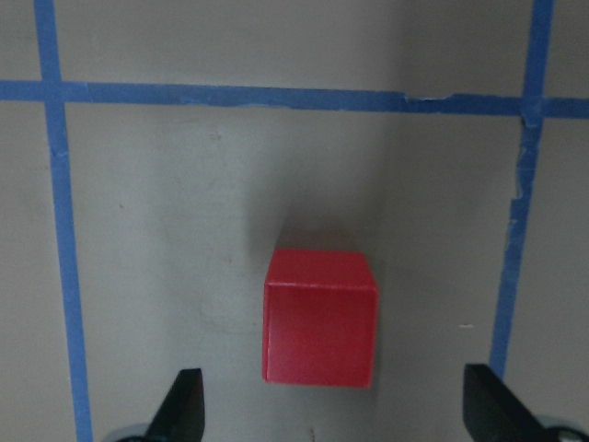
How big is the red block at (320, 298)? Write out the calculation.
Real size ≈ 6.5 cm
Endpoints: (316, 384), (323, 250)
Size in pixels = √((323 − 316)² + (384 − 250)²) = 134 px
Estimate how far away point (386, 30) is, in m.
0.199
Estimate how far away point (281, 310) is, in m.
0.180
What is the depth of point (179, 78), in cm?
20.7
